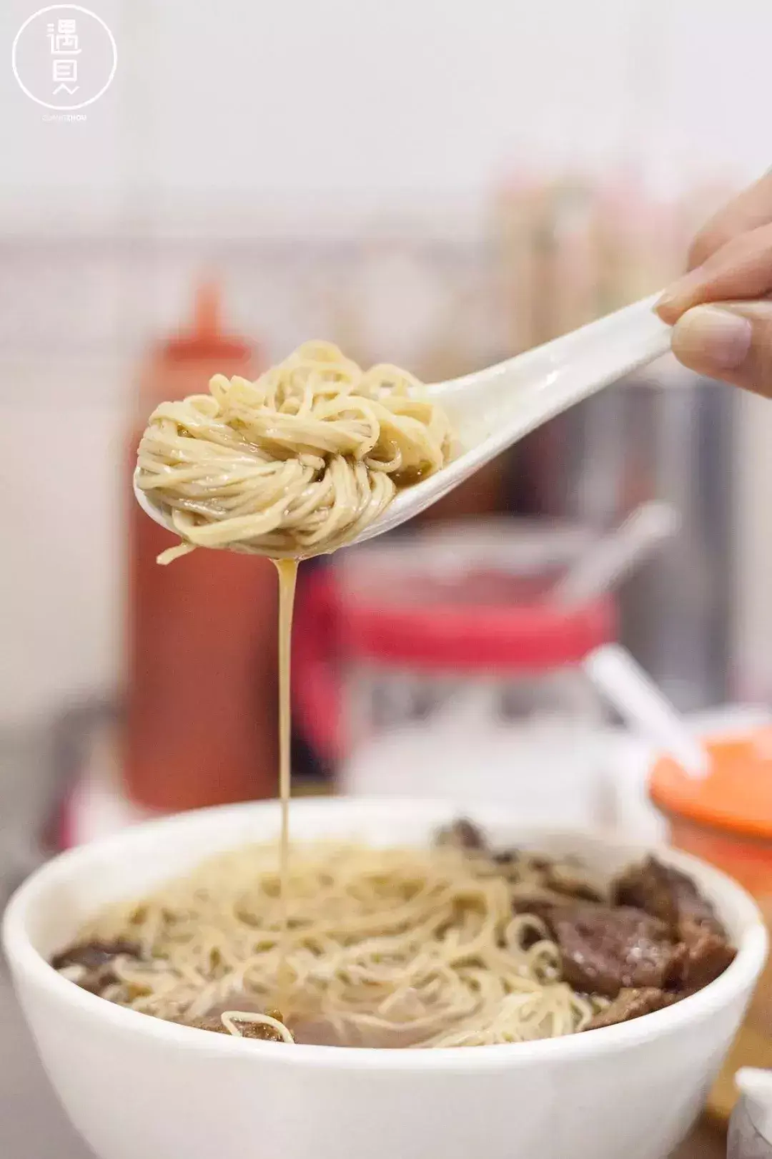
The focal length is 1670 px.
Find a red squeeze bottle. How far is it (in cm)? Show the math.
Position in the image: (197, 628)
Opposite edges: (201, 290), (201, 805)
Size in pixels = 805 - 290 = 515 px
Real size ≈ 16.0 cm
Distance from the camera = focal length * real size / size in pixels = 1670 * 16.0 / 515 = 51.9 cm
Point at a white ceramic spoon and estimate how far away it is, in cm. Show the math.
Position in the image: (519, 401)
Opposite edges: (166, 526), (667, 327)
Size in pixels = sqrt((667 - 166)^2 + (526 - 327)^2) = 539 px
Real size ≈ 12.2 cm
Distance from the camera = focal length * real size / size in pixels = 1670 * 12.2 / 539 = 37.8 cm
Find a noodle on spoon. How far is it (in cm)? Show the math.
Position in the image: (289, 453)
Opposite edges: (141, 488), (447, 418)
Size in pixels = sqrt((447 - 141)^2 + (488 - 418)^2) = 314 px
Real size ≈ 6.6 cm
Distance from the camera = focal length * real size / size in pixels = 1670 * 6.6 / 314 = 35.1 cm
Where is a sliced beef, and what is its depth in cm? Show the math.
Position in the image: (611, 948)
Opposite edges: (547, 926), (674, 966)
Size in pixels = sqrt((674 - 547)^2 + (966 - 926)^2) = 133 px
Real size ≈ 2.7 cm
Distance from the camera = focal length * real size / size in pixels = 1670 * 2.7 / 133 = 33.9 cm
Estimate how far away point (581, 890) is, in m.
0.372
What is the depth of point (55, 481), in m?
0.621
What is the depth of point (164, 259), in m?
0.665
